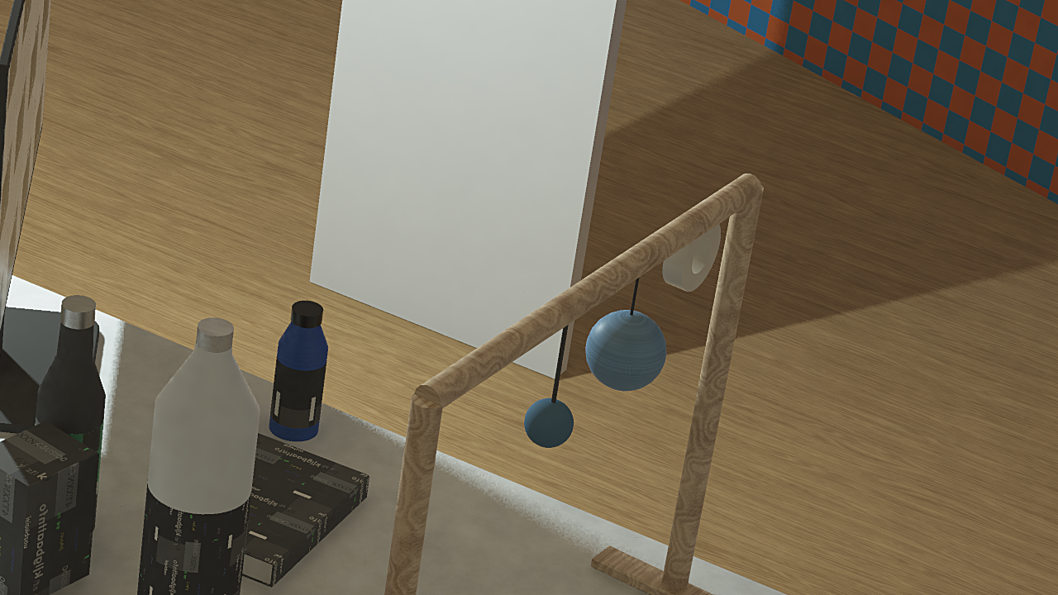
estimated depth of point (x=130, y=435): 3.13 meters
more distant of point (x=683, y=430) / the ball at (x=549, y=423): Point (x=683, y=430)
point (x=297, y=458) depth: 3.09 meters
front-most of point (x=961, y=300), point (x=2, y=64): Point (x=2, y=64)
